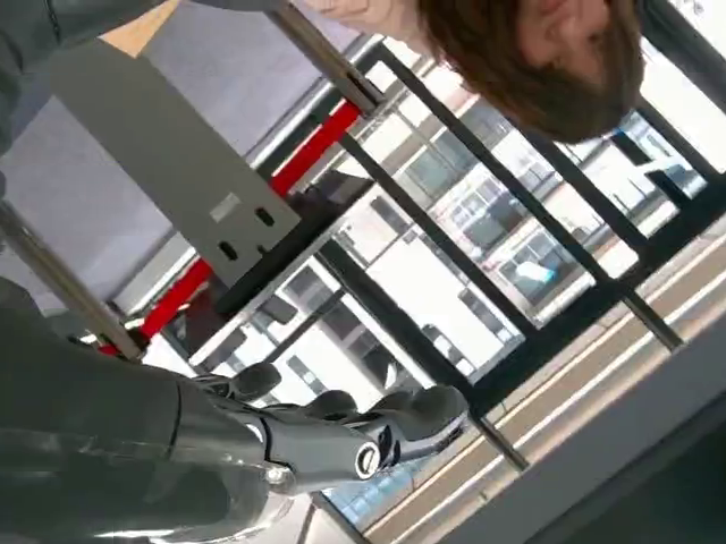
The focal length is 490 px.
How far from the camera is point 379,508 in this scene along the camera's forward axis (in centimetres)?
380.0

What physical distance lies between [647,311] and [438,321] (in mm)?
1372

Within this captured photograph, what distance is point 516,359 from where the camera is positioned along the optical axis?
11.220 feet

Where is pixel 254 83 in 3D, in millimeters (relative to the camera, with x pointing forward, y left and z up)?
(2667, 598, 1041)

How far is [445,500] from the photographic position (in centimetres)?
374.6

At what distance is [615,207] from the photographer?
3.415 m

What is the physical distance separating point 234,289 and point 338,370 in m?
2.762

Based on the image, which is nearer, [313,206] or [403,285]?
[313,206]

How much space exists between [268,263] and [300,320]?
2726 millimetres

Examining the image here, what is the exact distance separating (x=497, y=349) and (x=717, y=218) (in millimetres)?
1643

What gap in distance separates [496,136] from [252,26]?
6.425 feet

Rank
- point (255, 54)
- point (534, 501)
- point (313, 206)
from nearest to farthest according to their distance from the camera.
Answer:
point (313, 206) < point (255, 54) < point (534, 501)

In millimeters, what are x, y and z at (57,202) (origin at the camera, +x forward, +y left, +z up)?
(2138, 1391, 319)

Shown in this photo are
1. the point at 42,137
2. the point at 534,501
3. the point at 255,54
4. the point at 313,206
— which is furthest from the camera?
the point at 534,501

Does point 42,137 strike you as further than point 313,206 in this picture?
Yes

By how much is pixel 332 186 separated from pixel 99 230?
6.835ft

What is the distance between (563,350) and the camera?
3.420 meters

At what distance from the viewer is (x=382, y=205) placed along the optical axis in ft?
11.856

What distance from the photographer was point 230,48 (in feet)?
7.340

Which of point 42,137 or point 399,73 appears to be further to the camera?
point 399,73

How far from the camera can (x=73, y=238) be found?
8.212 ft

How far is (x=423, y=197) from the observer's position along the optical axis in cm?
359.4

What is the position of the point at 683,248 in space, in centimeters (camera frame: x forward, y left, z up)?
(332.8, -209.8, 15.3)
